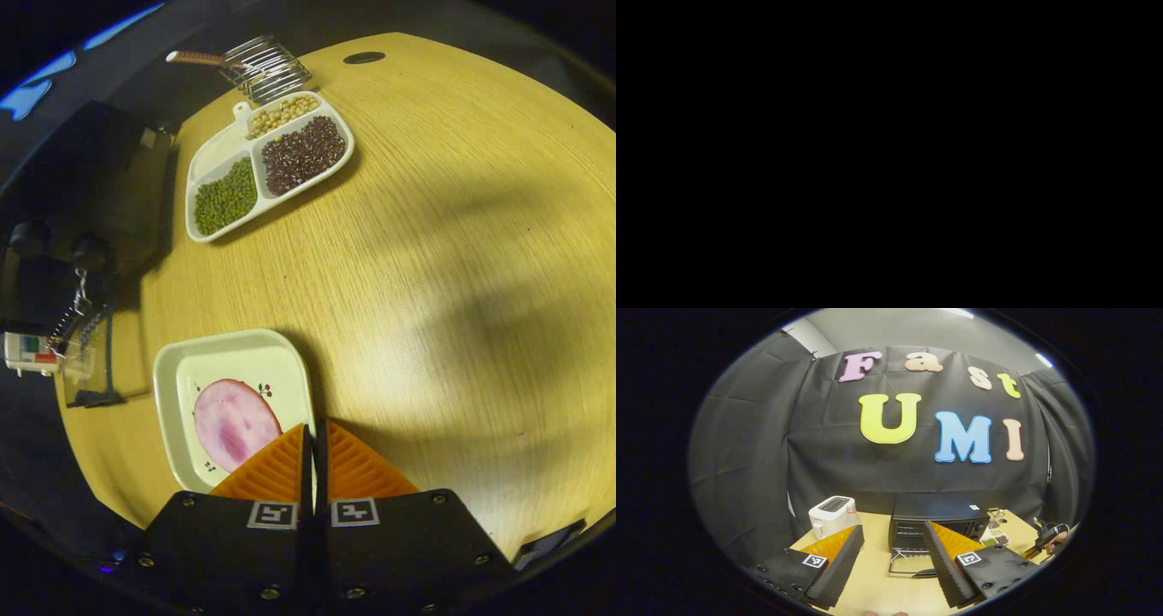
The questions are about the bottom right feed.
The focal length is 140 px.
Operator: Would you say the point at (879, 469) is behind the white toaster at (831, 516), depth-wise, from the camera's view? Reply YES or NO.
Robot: YES
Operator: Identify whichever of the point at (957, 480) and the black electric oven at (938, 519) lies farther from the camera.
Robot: the point at (957, 480)
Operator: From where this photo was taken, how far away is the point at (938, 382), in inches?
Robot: about 26.5 in
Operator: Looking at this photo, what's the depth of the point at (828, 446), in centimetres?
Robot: about 76.2 cm
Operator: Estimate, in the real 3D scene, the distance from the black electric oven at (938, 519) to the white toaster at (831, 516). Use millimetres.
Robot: about 375 mm
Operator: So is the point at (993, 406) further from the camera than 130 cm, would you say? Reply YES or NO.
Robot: NO
